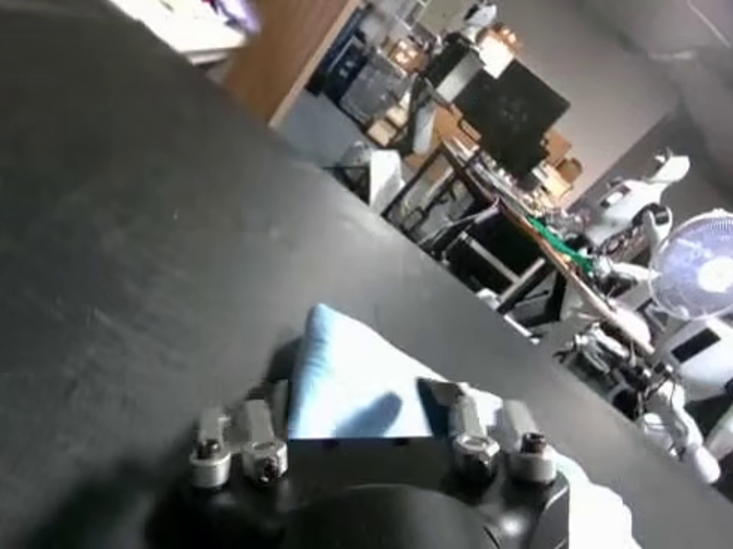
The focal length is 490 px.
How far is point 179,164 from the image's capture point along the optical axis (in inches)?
12.97

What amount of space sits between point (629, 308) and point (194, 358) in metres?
1.84

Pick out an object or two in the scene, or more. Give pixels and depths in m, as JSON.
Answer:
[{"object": "shirt", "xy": [344, 358], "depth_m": 0.238}]

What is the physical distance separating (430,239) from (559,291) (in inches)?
35.49

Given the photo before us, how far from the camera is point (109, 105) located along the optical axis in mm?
322

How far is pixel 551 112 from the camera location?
80.69 inches

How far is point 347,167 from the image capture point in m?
3.63

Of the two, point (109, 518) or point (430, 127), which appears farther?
point (430, 127)

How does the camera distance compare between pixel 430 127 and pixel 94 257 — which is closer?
pixel 94 257

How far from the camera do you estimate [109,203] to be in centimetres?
24.5

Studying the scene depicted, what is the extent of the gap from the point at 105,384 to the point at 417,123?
3700 mm

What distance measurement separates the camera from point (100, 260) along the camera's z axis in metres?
0.21

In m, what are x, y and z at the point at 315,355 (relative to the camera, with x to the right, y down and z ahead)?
(-0.024, 0.039, 0.233)

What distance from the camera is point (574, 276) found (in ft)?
5.53

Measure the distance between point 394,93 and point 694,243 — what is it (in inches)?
177.57

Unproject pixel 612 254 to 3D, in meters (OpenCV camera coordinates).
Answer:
(1.323, -0.109, 2.718)

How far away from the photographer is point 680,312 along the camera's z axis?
1.61m

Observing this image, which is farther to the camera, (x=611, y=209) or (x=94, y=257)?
(x=611, y=209)
